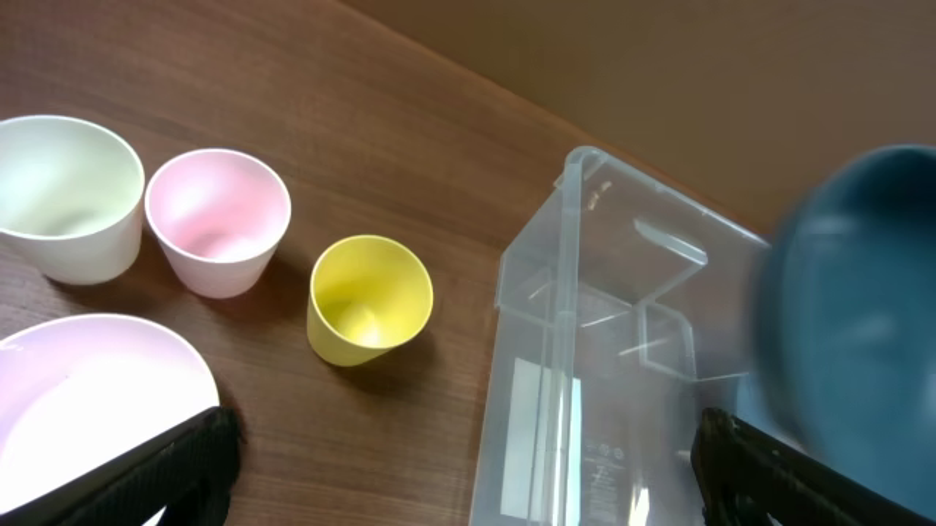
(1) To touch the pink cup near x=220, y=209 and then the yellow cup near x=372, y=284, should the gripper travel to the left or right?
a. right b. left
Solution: a
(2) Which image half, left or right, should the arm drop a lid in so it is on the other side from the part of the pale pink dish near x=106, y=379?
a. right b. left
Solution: a
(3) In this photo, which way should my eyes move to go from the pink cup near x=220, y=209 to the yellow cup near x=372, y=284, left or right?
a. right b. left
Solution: a
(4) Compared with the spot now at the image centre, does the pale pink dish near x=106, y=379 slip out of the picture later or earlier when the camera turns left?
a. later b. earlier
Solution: a
